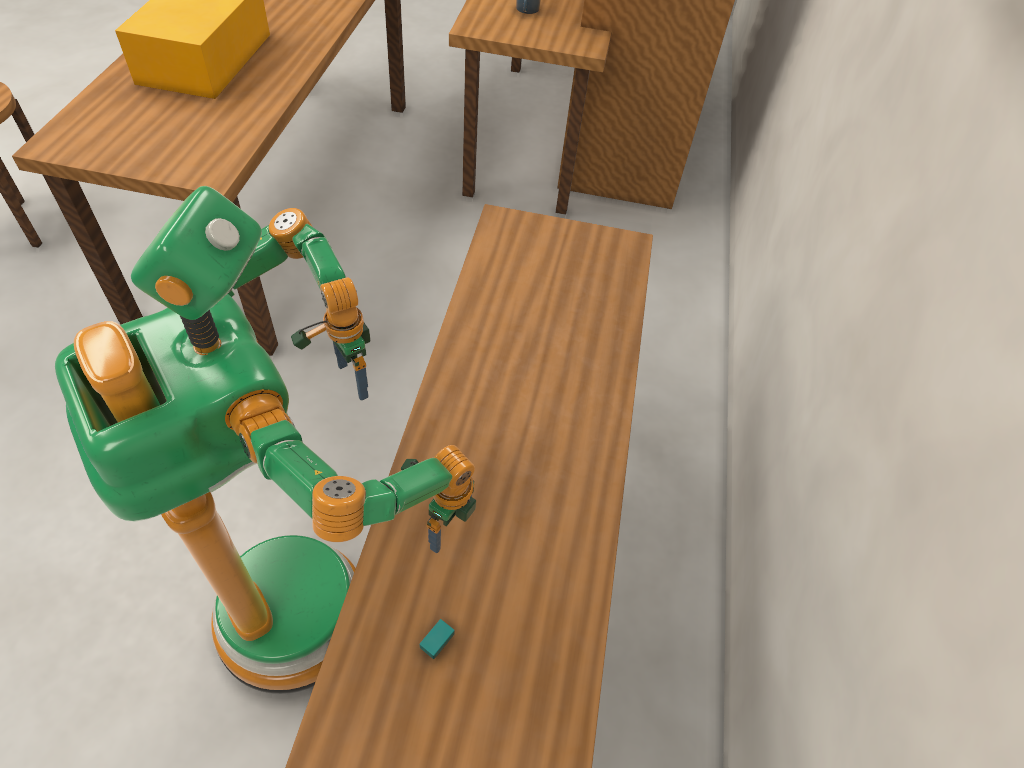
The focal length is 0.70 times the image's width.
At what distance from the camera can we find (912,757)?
1093mm

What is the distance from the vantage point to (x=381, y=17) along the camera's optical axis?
4.36 meters

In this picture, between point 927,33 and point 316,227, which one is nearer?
point 927,33

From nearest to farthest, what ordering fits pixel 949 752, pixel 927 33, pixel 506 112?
pixel 949 752 → pixel 927 33 → pixel 506 112

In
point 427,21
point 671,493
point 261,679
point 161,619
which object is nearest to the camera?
point 261,679

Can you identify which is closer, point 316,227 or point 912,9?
point 912,9

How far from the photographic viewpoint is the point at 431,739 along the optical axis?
4.053 feet

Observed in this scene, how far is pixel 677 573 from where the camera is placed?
2.28 m

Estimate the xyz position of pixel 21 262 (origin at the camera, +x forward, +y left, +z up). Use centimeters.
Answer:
(290.9, 196.8, 48.7)

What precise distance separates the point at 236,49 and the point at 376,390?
48.86 inches

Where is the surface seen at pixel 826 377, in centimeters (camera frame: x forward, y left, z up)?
(176.0, -76.3, 1.6)

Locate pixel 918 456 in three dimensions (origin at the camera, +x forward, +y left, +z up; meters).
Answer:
(1.251, -0.701, -0.125)

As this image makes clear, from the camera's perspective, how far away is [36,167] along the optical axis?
2.13 m

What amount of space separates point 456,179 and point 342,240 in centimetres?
66.6

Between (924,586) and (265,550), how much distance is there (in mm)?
1607

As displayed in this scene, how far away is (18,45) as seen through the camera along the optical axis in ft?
12.76

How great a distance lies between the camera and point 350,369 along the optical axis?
2.69 metres

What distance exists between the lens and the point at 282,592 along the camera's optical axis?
1.95m

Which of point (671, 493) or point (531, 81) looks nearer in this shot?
point (671, 493)

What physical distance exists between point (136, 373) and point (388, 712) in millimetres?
702

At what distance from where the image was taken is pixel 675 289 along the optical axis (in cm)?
308.1

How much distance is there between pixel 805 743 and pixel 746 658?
1.524 feet

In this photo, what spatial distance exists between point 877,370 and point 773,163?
1526 millimetres
